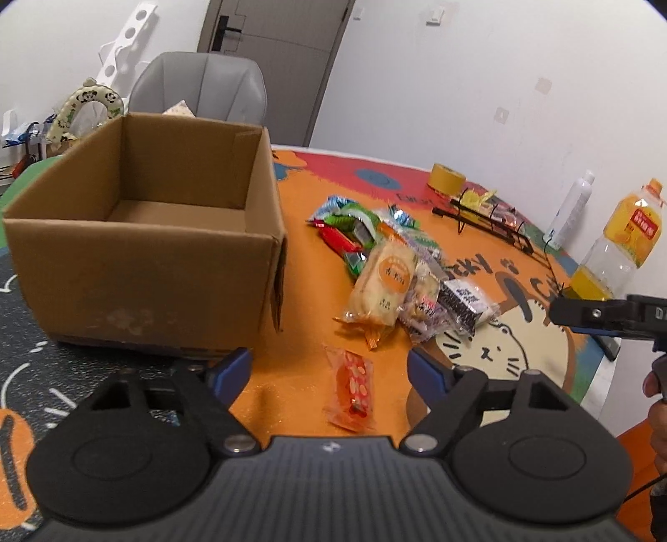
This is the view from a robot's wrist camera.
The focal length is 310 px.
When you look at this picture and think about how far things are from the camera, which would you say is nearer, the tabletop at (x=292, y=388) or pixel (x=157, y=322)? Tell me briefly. Pixel (x=157, y=322), it seems.
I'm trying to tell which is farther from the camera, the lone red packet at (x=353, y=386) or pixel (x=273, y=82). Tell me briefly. Pixel (x=273, y=82), I'd say.
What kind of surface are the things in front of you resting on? They're on a table covered with a colourful cartoon-print mat.
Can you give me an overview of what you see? I see a table with a brown cardboard box on the left and a pile of wrapped snacks near the middle, with one red packet lying closer to my gripper. Further back are a roll of yellow tape, a white bottle and a bottle of yellow liquid. Behind the table there's a grey chair, a door and a white wall, and part of a hand shows at the right edge.
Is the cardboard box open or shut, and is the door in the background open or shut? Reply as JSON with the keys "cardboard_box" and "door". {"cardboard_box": "open", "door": "shut"}
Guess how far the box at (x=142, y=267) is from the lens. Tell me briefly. The box at (x=142, y=267) sits about 12.3 cm away.
